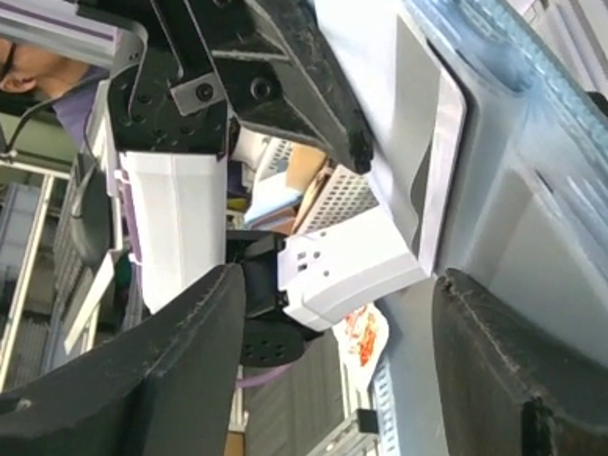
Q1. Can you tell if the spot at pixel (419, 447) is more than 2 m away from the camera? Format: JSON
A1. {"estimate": false}

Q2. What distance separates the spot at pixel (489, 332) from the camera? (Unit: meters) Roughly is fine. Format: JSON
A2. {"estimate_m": 0.10}

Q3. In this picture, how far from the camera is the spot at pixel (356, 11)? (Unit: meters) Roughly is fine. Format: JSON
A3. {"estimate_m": 0.13}

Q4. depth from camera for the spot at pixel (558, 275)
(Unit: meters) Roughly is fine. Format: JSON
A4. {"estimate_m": 0.11}

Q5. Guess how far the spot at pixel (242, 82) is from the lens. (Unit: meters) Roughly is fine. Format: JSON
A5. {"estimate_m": 0.20}

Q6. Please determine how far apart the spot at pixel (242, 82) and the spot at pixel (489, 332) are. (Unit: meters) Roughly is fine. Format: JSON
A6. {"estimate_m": 0.13}

